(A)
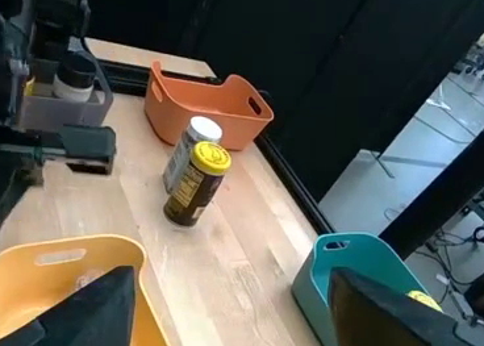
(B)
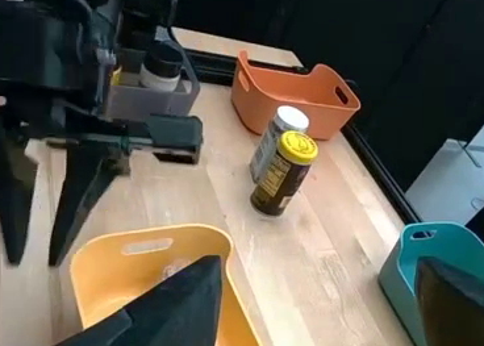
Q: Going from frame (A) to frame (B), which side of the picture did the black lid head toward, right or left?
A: Right.
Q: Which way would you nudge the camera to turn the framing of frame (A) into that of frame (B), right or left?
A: Left.
